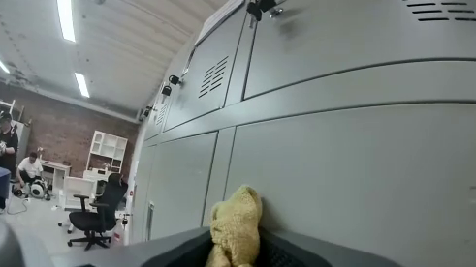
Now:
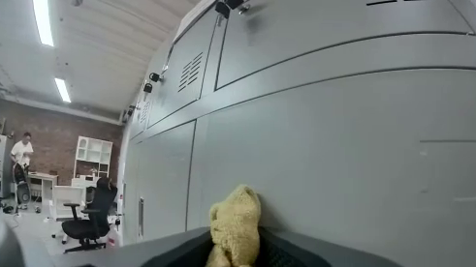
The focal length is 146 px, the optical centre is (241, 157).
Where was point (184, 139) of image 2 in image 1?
[204, 150]
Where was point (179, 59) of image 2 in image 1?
[201, 62]
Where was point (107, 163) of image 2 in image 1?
[120, 158]
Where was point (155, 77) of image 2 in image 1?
[175, 80]
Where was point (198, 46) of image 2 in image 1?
[222, 51]
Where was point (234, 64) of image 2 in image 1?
[265, 72]
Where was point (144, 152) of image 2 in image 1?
[159, 156]
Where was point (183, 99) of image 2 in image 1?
[205, 105]
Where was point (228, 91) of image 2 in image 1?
[257, 103]
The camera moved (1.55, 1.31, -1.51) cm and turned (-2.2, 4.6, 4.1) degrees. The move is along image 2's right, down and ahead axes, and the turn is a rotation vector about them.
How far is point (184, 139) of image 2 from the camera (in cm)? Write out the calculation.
Same point in image 1: (204, 150)
Lens distortion: small
Without the rotation = (204, 150) rotated by (2.2, -4.6, -4.1) degrees = (191, 147)
Parallax in y = 147 - 139 = 8 px, too small to triangulate
Depth ~ 19.7 cm
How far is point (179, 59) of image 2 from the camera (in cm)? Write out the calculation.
Same point in image 1: (201, 62)
Lens distortion: too large to triangulate
Depth ~ 28.6 cm
